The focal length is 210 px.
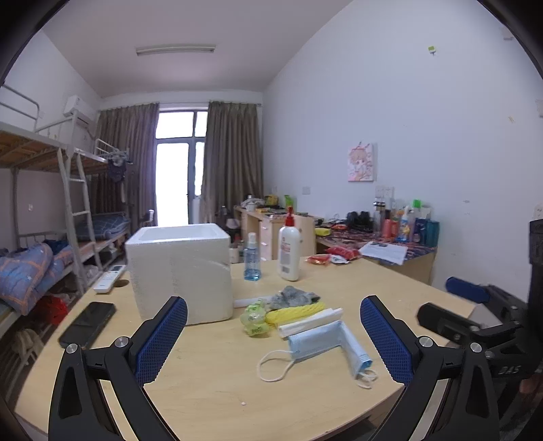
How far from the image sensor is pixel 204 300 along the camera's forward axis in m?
0.336

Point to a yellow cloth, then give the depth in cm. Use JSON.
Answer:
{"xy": [295, 312], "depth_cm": 33.9}

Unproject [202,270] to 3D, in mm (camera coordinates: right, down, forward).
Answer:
(-116, 56, 324)

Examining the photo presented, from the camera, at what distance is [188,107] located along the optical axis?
3.131m

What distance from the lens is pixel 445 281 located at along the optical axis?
2.850 ft

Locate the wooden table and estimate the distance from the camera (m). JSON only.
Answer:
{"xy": [217, 387], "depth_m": 0.206}

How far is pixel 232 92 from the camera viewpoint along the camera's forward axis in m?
3.323

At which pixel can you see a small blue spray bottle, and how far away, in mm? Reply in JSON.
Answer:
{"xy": [252, 258], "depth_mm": 547}

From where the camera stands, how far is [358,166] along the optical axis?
150.9 centimetres

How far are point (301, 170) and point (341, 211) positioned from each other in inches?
35.87

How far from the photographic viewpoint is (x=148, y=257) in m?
0.282

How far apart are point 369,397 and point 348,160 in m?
1.749

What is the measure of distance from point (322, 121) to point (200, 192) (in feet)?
8.310

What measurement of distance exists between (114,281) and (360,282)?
26.79 inches

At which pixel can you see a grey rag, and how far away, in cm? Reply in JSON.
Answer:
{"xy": [294, 295], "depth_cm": 41.4}

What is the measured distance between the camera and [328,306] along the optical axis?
419mm

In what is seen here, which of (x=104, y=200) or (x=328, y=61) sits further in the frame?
(x=104, y=200)

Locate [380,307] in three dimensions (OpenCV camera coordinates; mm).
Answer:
(52, 35, 88)

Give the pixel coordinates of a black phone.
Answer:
[88, 322]

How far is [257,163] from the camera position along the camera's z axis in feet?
12.164

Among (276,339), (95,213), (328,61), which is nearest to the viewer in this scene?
(276,339)

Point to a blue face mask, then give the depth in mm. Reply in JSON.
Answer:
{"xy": [326, 346], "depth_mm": 276}

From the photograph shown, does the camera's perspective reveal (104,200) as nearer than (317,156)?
No
